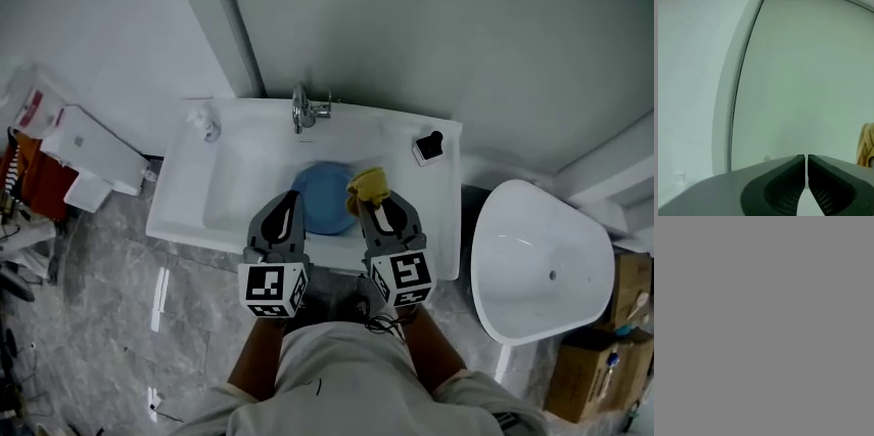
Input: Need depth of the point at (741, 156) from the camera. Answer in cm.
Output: Roughly 66.2 centimetres from the viewpoint.
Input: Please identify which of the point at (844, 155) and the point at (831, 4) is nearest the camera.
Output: That would be the point at (844, 155).
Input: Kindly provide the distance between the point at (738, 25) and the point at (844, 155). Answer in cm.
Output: Straight line: 105.5 centimetres.
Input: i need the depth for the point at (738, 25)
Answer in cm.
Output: Approximately 58.9 centimetres.
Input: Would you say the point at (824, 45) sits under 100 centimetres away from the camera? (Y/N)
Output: Y
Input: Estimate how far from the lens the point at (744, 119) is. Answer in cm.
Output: Maybe 68.0 centimetres.
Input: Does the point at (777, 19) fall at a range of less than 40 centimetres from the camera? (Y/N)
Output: N
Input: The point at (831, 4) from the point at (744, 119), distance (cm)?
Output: ~129.7 centimetres
